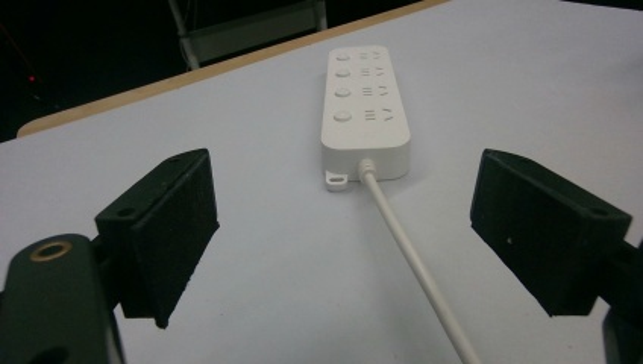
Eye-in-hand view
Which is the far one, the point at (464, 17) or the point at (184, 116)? The point at (464, 17).
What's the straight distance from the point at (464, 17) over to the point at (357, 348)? 55.0 cm.
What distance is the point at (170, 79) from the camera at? 50.1 cm.
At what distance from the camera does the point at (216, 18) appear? 166.7 cm.
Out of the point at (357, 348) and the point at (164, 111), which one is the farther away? The point at (164, 111).
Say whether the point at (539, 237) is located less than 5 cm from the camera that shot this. Nope.
